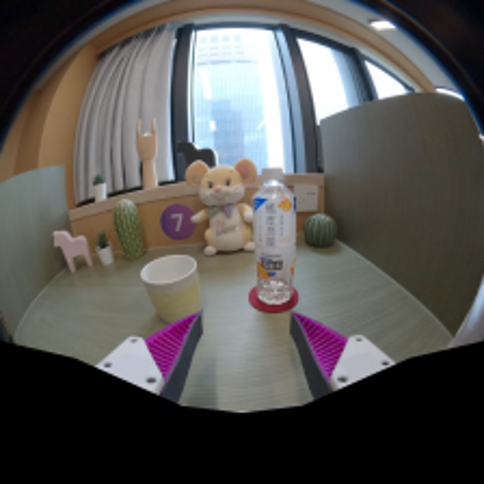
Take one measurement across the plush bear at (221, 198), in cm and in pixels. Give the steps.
True size ~ 23.3 cm
Edges: (220, 164), (224, 250)
Size in pixels = sqrt((224 - 220)**2 + (250 - 164)**2) = 86 px
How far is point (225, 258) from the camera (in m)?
0.498
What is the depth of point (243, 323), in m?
0.273
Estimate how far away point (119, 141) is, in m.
0.672
